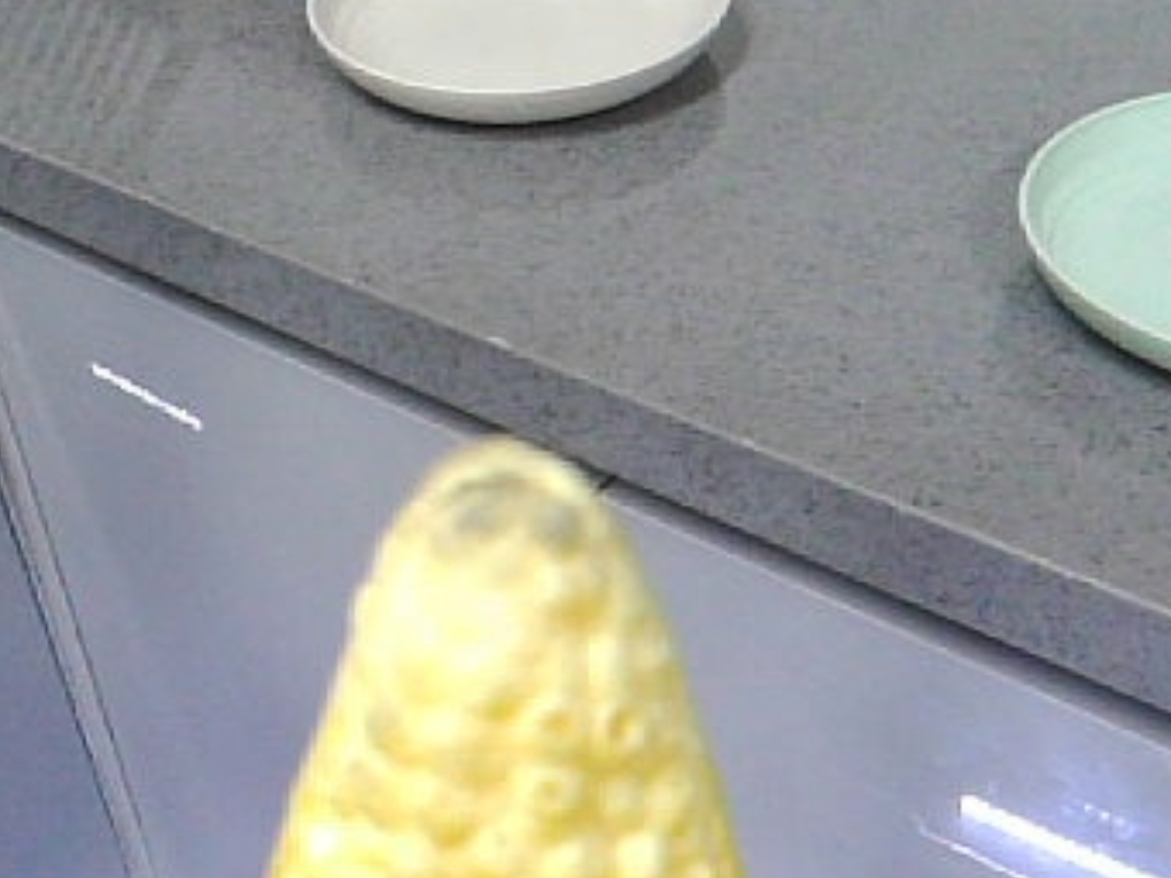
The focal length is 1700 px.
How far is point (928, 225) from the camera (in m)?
0.695
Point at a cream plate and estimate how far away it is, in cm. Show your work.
Pixel: (508, 15)
Endpoints: (308, 13), (724, 13)
Apparent span = 724 - 308 = 416 px
Real span ≈ 19.5 cm
Distance from the camera = focal length × real span / apparent span = 1700 × 19.5 / 416 = 79.7 cm
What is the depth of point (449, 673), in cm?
9.0
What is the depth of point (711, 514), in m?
0.637
